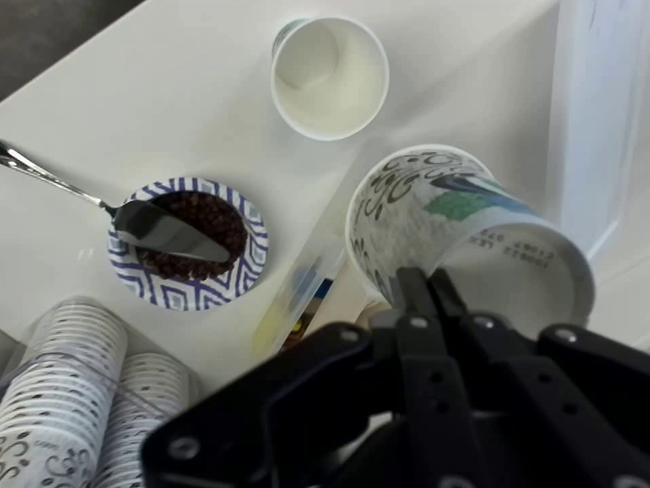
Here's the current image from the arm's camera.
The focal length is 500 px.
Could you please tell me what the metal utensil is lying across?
A patterned dish of dark reddish-brown bits
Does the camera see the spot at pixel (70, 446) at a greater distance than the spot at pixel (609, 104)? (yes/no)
no
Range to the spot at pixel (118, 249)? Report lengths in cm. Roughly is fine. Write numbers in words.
forty-seven centimetres
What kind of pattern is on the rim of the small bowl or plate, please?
Purple and white geometric shapes
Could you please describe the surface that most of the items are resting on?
The items are resting on a smooth white surface.
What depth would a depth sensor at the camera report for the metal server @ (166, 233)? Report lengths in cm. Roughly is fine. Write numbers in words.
forty-seven centimetres
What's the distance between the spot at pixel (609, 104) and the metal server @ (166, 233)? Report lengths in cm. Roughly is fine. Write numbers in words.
forty-eight centimetres
